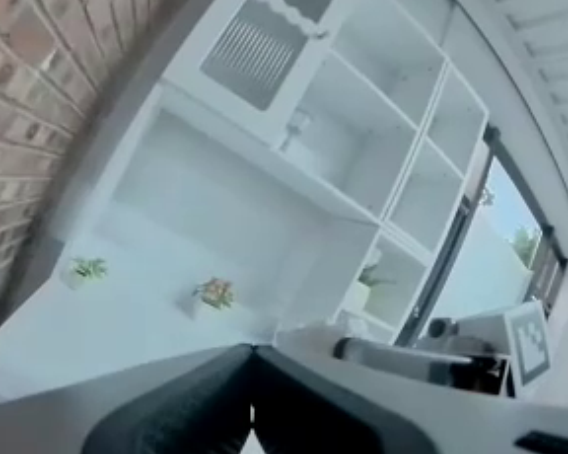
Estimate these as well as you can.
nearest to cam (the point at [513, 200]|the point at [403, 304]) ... the point at [403, 304]
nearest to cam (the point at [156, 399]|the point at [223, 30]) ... the point at [156, 399]
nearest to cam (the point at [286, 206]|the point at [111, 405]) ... the point at [111, 405]
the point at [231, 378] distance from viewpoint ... 10 cm
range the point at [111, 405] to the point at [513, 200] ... 303 cm
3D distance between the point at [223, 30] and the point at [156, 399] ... 72 cm
